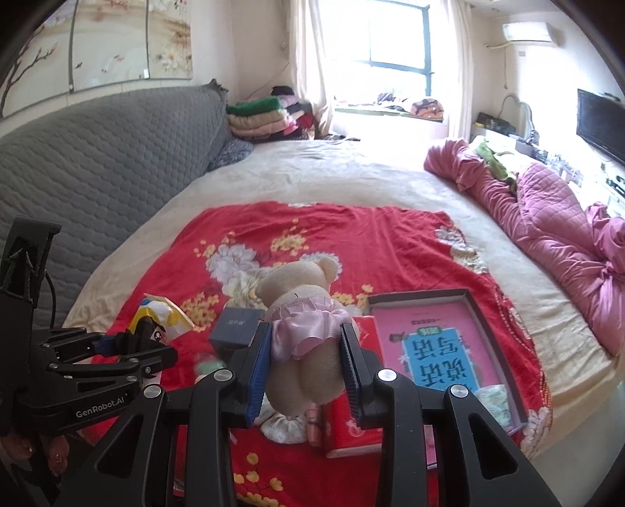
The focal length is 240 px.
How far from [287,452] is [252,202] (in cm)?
76.5

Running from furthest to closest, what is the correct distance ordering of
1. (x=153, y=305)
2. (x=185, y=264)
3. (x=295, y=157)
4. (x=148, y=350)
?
(x=295, y=157) > (x=185, y=264) > (x=153, y=305) > (x=148, y=350)

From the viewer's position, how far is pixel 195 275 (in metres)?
0.530

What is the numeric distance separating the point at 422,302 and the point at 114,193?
1.000m

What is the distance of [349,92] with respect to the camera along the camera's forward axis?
2.703 m

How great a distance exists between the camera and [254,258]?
580 mm

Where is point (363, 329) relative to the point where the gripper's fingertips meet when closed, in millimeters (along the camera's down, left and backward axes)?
(46, -72, -175)

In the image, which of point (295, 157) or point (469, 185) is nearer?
point (469, 185)

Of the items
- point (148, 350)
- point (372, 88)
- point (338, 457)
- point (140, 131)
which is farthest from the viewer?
point (372, 88)

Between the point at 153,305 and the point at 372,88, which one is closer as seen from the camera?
the point at 153,305

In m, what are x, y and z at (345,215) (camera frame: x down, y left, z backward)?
(-0.153, -0.111, -0.701)

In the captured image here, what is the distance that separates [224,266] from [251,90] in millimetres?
2619

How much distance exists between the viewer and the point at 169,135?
36.90 inches

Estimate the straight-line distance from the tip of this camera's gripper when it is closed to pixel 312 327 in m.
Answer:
0.024

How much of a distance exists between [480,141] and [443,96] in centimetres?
225.6

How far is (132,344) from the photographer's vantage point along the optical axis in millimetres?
146

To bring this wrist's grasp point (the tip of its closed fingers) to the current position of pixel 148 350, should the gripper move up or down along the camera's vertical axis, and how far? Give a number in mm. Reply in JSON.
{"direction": "down", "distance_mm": 27}

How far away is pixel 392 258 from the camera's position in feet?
1.771

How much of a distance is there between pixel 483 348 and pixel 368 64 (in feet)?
12.104

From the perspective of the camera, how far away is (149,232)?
713 mm

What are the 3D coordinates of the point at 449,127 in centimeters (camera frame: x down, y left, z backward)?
(-175.0, -176.7, -227.0)

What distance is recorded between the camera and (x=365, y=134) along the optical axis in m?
2.502

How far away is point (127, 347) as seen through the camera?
14.6 centimetres

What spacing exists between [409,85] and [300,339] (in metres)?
3.933

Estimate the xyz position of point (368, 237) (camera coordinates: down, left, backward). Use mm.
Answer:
(-78, -159, -619)

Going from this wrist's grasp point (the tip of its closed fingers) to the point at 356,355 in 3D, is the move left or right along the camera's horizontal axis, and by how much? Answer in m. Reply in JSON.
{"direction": "right", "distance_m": 0.018}

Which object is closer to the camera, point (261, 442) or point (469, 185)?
point (261, 442)
